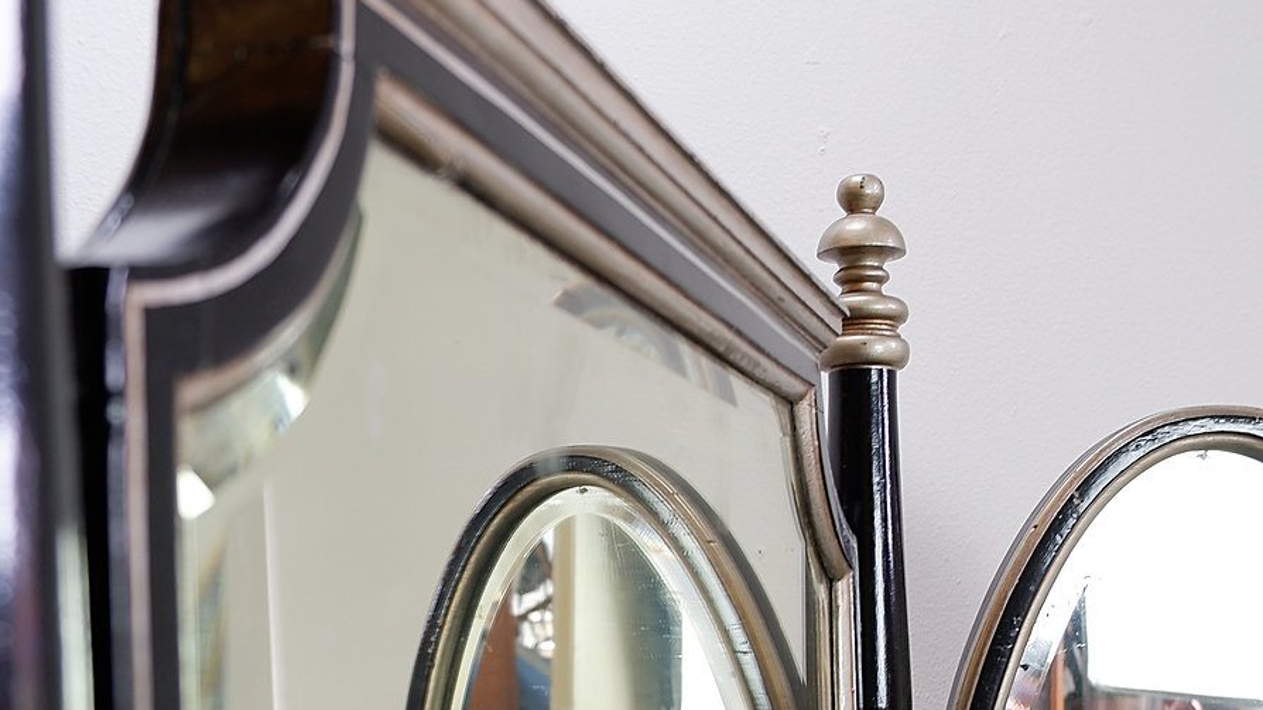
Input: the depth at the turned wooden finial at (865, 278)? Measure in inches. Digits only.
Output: 42.0
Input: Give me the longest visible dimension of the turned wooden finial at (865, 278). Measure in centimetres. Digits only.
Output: 9.3
